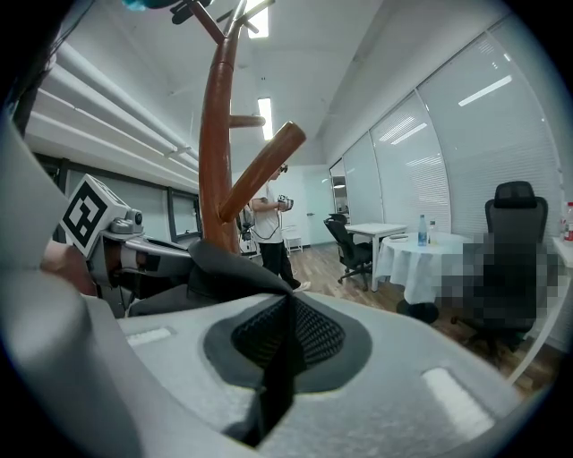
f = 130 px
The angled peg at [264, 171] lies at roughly 4 inches from the camera.
